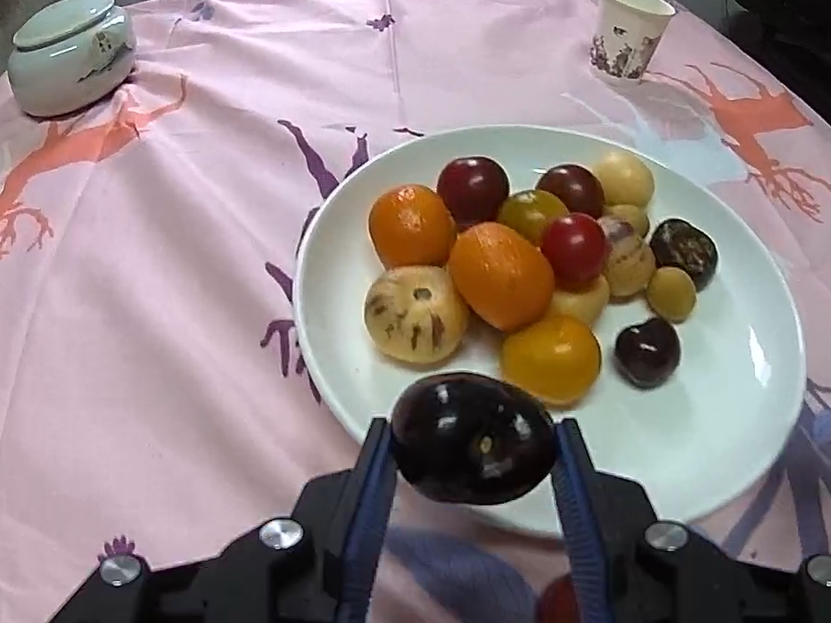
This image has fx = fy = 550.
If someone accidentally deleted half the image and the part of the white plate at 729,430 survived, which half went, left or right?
left

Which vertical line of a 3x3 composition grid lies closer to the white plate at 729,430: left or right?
right

